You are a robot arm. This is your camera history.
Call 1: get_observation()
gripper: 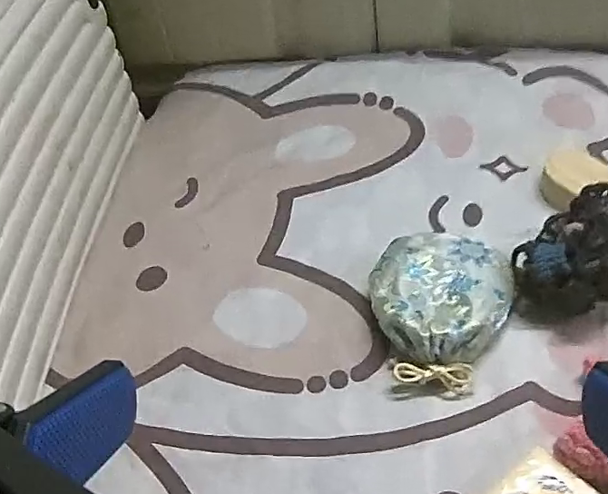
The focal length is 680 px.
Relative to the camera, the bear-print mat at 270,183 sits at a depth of 20.8 in.
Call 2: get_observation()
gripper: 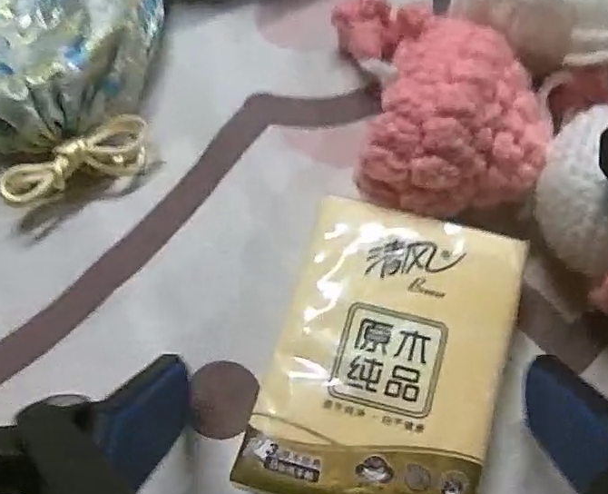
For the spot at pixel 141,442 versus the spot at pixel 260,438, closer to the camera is the spot at pixel 141,442.
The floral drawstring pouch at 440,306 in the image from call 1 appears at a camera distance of 15.6 in.
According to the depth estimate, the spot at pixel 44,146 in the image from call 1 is 17.9 in from the camera.
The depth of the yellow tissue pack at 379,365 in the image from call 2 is 5.8 in.
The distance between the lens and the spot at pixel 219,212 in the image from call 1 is 20.4 in.
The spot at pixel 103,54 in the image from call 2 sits 7.3 in from the camera.
